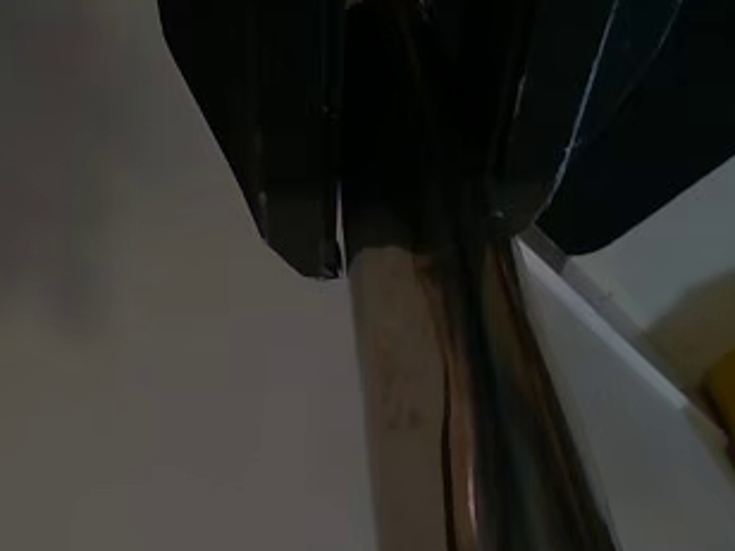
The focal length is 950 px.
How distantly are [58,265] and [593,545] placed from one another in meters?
0.267

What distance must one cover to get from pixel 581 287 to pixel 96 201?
2.072ft

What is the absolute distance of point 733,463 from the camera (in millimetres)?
1028

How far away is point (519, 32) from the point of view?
2.84 inches

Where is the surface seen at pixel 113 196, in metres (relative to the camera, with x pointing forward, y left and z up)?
(0.364, 0.099, 0.030)

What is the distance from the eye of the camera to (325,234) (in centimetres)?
8.5

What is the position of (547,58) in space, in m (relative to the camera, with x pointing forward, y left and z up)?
(0.073, -0.013, 0.016)

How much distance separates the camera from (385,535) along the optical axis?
7.3cm

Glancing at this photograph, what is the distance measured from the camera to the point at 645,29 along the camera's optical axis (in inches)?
2.91

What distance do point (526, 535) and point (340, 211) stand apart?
34mm

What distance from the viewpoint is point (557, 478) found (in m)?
0.072

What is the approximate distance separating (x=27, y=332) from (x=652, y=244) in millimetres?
772

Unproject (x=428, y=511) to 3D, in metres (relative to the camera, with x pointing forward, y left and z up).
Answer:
(0.071, -0.004, -0.018)

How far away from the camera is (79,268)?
12.49 inches

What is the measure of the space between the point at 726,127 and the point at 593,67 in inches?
33.87

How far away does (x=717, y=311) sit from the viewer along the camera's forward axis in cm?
102.3

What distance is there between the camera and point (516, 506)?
69mm
